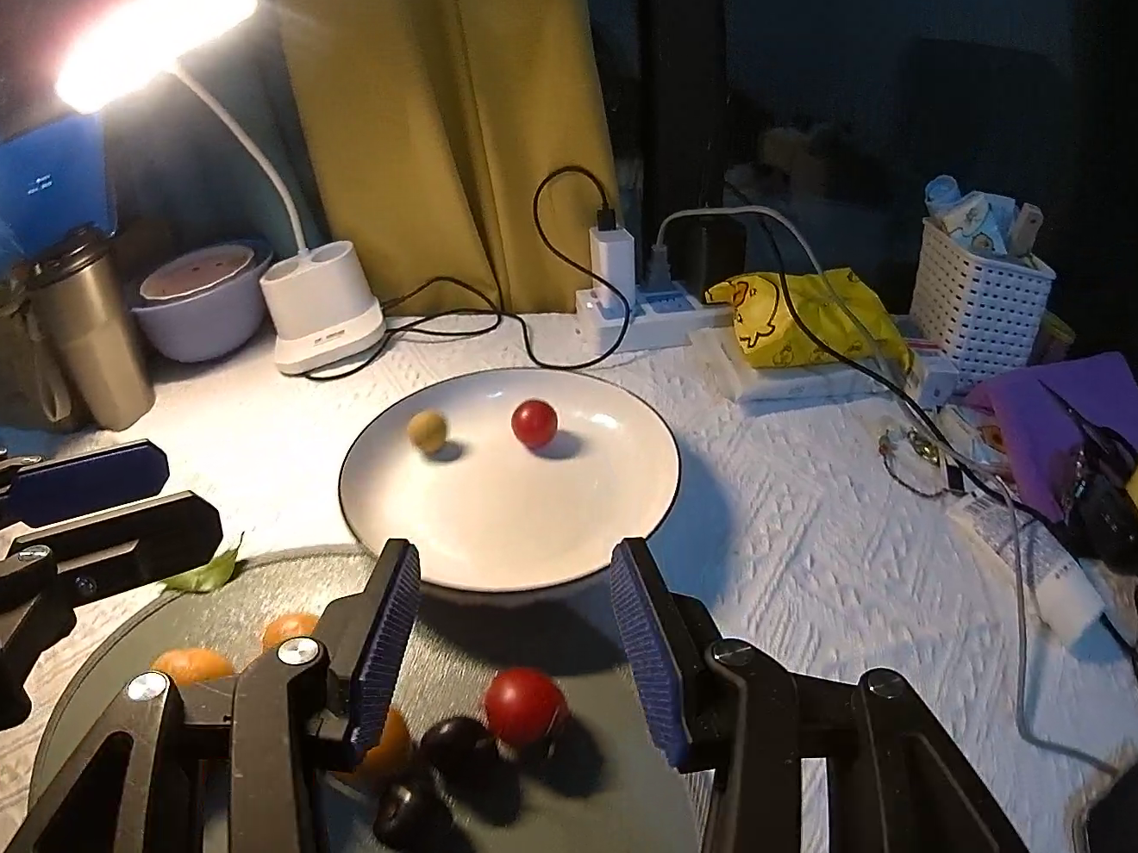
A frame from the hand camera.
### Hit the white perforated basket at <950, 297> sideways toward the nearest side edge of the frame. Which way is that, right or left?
right

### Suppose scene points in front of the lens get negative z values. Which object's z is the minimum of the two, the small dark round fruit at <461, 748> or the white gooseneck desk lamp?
the white gooseneck desk lamp

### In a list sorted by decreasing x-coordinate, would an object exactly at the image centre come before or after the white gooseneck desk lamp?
before

